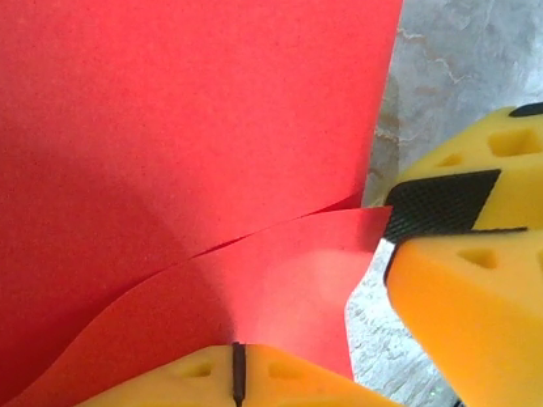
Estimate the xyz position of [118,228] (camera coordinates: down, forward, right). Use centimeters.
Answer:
(0.3, 6.3, -1.9)

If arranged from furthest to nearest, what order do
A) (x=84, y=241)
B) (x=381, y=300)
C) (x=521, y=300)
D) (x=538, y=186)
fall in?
(x=381, y=300) > (x=538, y=186) > (x=521, y=300) > (x=84, y=241)

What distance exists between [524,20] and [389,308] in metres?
0.098

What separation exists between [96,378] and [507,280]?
6.4 centimetres

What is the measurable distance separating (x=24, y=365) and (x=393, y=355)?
14.7 centimetres

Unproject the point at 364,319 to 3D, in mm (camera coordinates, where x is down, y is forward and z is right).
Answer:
(32, 147, 26)

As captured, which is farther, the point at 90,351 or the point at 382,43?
the point at 382,43

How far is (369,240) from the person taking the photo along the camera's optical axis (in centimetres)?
11.5

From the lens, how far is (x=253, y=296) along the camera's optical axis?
9.2 centimetres

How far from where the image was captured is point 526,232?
0.093 meters

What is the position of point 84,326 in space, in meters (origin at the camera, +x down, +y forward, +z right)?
(0.016, 0.065, -0.024)

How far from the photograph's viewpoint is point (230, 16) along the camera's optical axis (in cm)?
6.4

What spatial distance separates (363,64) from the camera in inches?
3.67

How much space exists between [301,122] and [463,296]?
0.039 meters

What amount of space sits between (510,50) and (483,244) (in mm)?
96

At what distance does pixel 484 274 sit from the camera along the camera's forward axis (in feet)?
0.286

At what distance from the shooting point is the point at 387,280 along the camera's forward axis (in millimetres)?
103

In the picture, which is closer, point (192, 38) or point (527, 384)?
point (192, 38)

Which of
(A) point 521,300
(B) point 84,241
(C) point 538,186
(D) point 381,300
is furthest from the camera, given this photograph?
(D) point 381,300

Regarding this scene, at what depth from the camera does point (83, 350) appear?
0.217 ft

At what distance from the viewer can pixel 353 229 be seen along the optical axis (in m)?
0.109

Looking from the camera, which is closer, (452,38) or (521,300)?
(521,300)

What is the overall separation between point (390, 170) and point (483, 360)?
0.159ft
